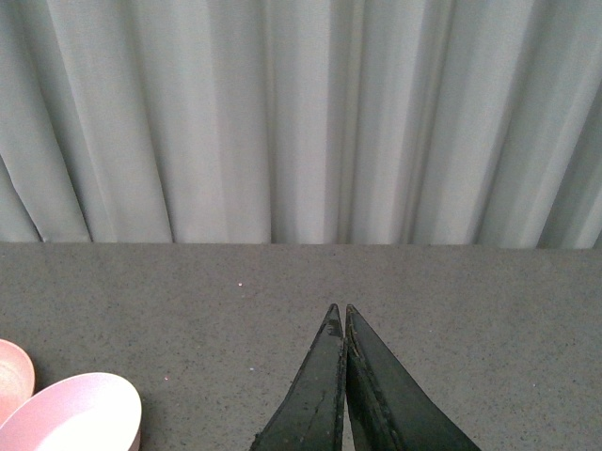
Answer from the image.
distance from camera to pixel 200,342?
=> 473 mm
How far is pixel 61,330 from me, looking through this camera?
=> 488 mm
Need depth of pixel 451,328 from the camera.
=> 502 mm
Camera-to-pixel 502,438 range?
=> 373 mm
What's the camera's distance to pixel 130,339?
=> 475 mm
